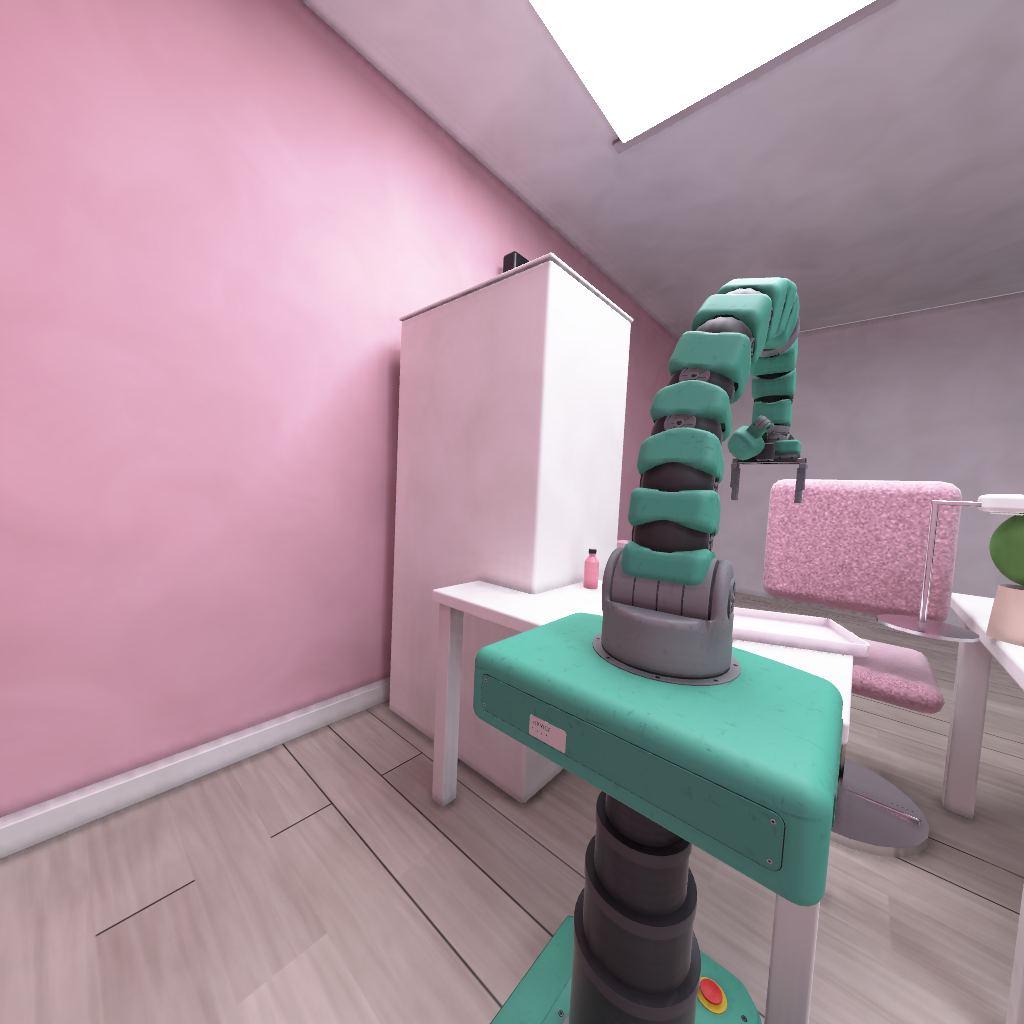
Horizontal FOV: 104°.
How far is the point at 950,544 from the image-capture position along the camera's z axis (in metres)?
1.120

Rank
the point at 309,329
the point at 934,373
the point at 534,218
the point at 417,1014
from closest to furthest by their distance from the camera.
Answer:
the point at 417,1014, the point at 309,329, the point at 534,218, the point at 934,373

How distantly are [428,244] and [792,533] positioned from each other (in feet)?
6.763

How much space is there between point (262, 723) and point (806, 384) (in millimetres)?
5281

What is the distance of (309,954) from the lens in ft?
2.938

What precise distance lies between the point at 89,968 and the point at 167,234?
1908mm

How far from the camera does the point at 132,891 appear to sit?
3.319ft

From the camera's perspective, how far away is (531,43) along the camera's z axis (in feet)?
5.285

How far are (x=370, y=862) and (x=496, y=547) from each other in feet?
3.162

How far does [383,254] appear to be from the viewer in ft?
5.979

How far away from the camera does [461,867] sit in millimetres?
1117

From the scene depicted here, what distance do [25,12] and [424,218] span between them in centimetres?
125.7

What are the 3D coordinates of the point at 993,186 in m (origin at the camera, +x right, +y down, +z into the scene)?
(2.653, -1.794, 2.208)

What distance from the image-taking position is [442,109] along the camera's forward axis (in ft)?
6.271

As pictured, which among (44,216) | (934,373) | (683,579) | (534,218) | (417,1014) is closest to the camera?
(683,579)

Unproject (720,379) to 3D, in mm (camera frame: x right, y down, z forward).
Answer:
(278, -177, 534)

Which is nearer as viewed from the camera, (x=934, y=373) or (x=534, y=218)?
(x=534, y=218)

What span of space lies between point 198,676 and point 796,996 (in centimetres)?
177.4

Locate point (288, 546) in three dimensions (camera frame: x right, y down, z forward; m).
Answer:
(-0.898, 0.139, 1.609)

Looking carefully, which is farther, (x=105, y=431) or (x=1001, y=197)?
(x=1001, y=197)

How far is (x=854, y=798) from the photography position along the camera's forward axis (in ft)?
4.560

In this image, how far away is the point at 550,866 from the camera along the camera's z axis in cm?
113.3

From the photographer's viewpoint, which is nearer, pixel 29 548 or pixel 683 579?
pixel 683 579
